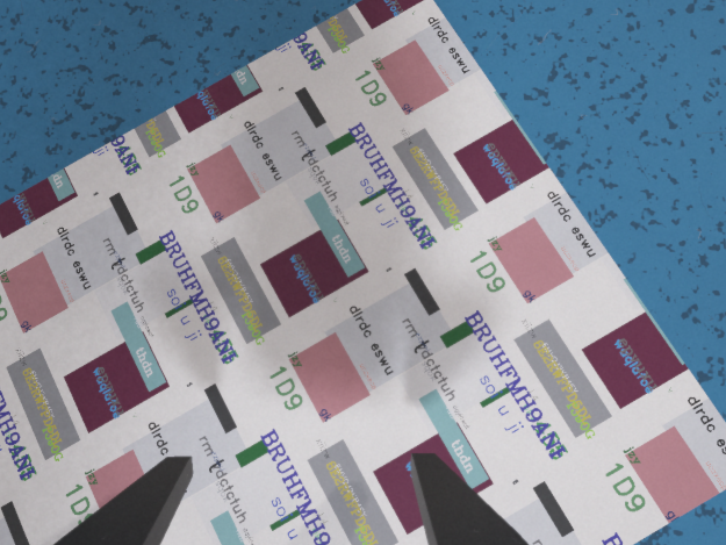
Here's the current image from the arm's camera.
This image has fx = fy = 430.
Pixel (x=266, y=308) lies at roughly 15.0 cm from the camera.
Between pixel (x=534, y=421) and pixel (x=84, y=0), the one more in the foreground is pixel (x=534, y=421).
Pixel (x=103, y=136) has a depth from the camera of 16.2 cm.
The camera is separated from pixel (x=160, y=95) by 16.3 cm.
